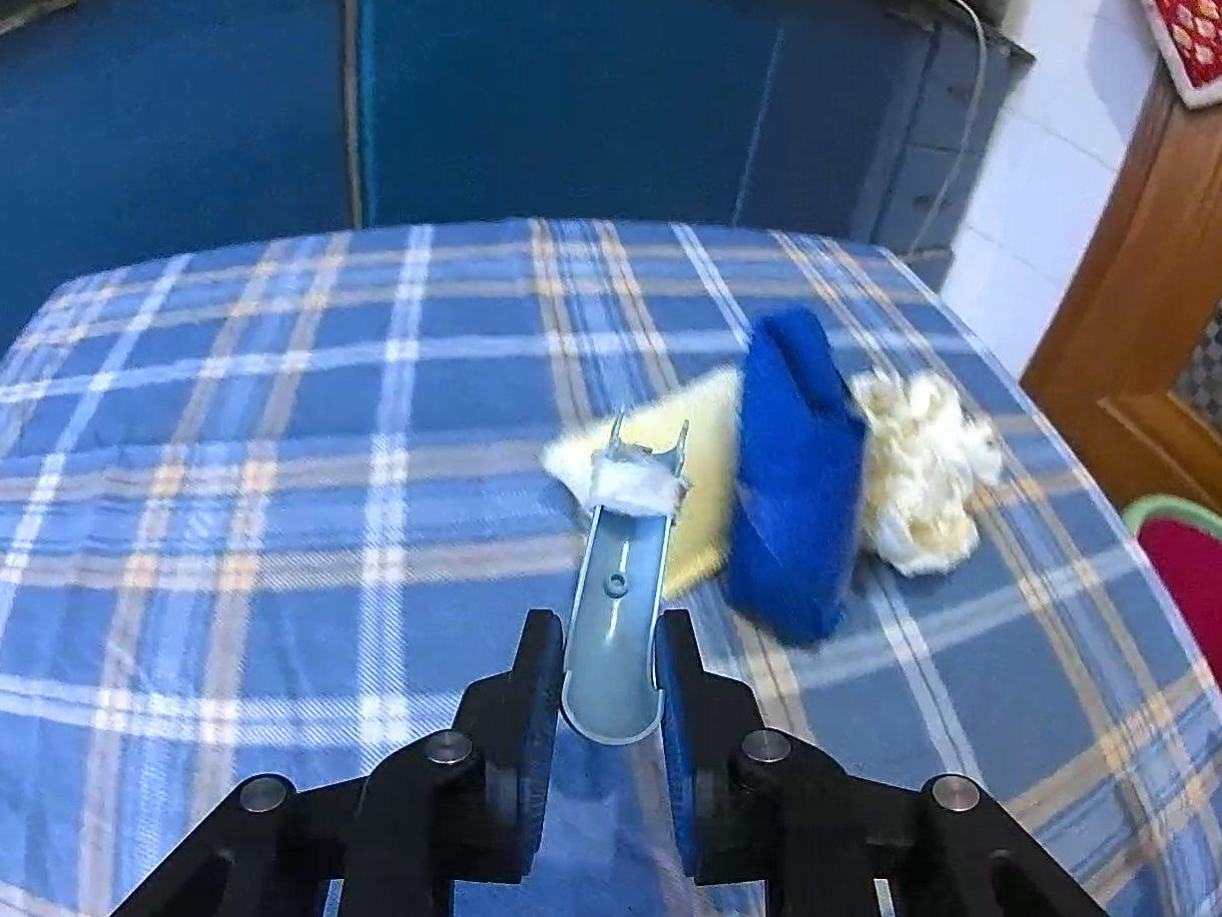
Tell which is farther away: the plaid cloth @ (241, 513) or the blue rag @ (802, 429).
The plaid cloth is farther.
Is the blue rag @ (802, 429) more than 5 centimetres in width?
Nope.
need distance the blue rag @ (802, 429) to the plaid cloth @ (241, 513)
My estimate is 17.2 centimetres.
